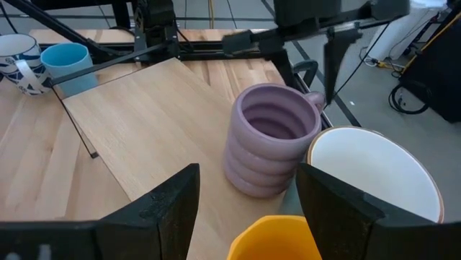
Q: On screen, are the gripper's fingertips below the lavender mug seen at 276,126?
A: yes
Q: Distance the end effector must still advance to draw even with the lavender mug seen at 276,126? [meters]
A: about 0.166 meters
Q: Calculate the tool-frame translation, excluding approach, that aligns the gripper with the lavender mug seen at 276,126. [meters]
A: right 0.045 meters, down 0.035 meters
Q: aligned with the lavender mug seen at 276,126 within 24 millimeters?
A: no
